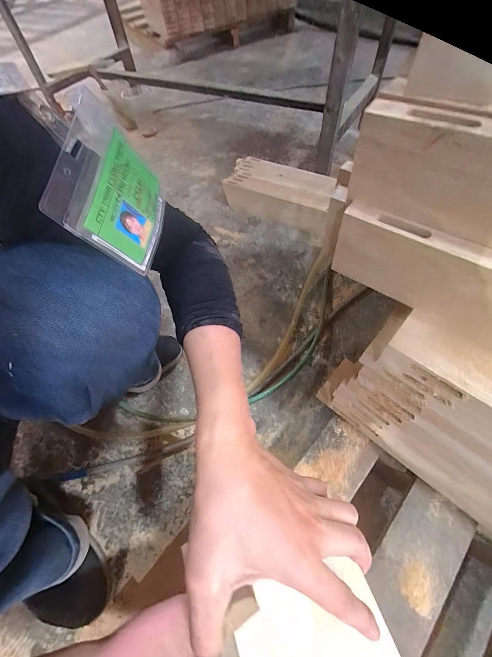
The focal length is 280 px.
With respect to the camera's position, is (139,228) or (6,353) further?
(139,228)

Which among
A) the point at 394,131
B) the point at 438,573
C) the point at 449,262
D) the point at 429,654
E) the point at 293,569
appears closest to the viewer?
the point at 293,569

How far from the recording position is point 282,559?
167 millimetres

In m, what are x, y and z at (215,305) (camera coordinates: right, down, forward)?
(-0.027, -0.020, 0.245)

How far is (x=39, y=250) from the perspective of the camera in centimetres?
18.1

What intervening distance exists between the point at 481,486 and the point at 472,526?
0.093m

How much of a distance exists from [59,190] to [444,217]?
271 millimetres

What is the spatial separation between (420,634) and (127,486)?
0.438 m

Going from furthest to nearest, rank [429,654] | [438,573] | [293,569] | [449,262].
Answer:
1. [429,654]
2. [438,573]
3. [449,262]
4. [293,569]

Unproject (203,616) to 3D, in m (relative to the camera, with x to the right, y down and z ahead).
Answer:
(-0.023, 0.160, 0.155)

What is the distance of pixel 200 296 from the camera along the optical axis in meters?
0.251

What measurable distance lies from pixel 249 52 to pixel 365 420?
7.199 feet

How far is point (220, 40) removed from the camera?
174.3 centimetres

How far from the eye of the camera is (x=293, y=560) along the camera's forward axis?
0.548ft

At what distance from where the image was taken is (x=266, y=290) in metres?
0.702

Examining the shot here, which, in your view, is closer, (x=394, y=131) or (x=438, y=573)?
(x=394, y=131)

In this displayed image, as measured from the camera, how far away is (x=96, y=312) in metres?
0.184

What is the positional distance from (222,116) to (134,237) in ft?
4.626

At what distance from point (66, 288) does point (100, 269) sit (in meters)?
0.027

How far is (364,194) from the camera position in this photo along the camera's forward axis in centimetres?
24.5

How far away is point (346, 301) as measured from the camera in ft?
2.218

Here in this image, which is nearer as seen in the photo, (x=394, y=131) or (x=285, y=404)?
(x=394, y=131)

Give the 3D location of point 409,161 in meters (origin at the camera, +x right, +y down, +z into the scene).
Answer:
(0.118, -0.120, 0.201)
